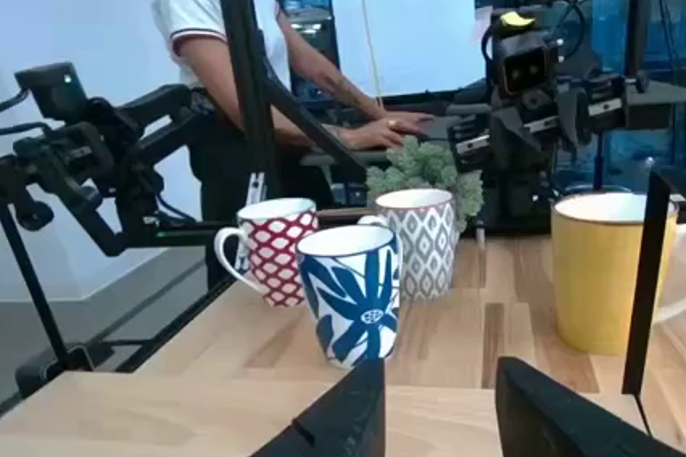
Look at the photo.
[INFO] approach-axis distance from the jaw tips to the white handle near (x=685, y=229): 29.2cm
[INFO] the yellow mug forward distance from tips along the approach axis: 29.3cm
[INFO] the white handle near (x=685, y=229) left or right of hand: right
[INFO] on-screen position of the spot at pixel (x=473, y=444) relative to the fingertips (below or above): below
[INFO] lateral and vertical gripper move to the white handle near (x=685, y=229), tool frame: right 20.9cm; down 4.1cm
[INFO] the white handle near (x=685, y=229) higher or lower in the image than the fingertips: higher
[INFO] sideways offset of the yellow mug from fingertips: right 14.7cm
